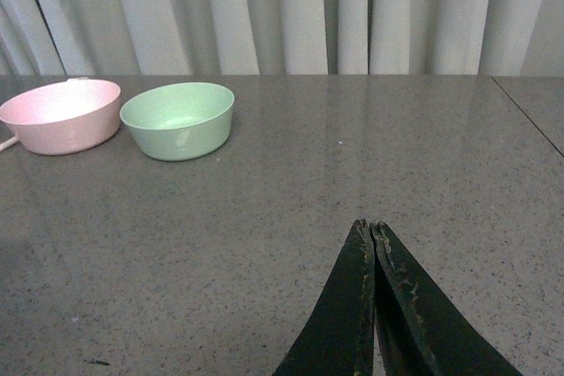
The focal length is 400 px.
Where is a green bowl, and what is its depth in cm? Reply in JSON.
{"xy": [173, 110], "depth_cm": 48.5}
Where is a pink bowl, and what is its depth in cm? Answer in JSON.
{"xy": [85, 124], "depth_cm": 41.6}
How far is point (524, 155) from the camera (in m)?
0.422
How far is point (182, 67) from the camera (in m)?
0.645
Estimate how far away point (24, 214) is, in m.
0.346
